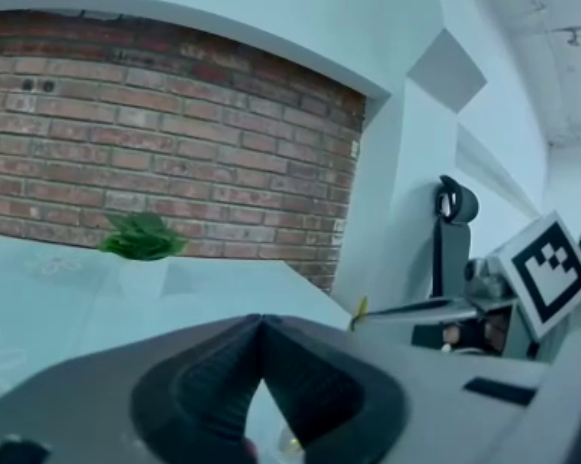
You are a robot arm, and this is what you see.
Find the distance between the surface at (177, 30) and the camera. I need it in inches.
17.6 in
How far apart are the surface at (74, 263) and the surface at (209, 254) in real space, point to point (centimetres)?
37.2 cm
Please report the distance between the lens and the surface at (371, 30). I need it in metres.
0.599 m
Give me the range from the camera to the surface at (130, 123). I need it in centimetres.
47.2 cm
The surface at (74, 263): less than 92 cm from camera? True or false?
True
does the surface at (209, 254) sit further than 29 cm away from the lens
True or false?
True
